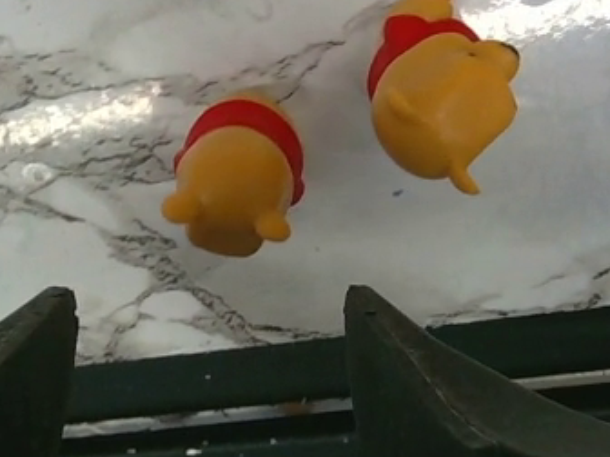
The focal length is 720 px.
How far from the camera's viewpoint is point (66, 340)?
0.450 ft

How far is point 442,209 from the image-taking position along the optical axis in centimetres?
18.3

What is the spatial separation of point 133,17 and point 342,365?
0.113m

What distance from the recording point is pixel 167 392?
0.218m

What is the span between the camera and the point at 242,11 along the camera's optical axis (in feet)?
0.527

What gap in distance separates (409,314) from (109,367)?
0.091 metres

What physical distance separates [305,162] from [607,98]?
7.1 centimetres

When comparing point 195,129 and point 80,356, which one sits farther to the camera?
point 80,356

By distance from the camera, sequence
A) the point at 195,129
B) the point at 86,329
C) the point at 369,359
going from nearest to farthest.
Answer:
the point at 369,359 < the point at 195,129 < the point at 86,329

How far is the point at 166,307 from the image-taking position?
0.656 feet

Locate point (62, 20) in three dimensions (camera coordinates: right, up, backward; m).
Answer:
(-0.057, 0.049, -0.162)

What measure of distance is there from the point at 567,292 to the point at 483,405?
0.385ft

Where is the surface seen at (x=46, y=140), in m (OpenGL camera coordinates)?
(-0.066, 0.023, -0.177)

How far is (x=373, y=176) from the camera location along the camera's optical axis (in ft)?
0.589

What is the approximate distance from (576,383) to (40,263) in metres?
0.158

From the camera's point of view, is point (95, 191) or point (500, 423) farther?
point (95, 191)

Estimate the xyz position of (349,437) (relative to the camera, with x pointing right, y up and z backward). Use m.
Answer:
(0.013, -0.065, -0.224)

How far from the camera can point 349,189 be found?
181mm

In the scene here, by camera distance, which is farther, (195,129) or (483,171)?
(483,171)

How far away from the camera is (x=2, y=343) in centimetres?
10.7

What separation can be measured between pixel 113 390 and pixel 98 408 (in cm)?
1.0

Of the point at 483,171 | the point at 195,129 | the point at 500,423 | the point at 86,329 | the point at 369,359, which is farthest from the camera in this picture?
the point at 86,329

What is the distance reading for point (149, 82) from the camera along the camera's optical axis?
16.9cm
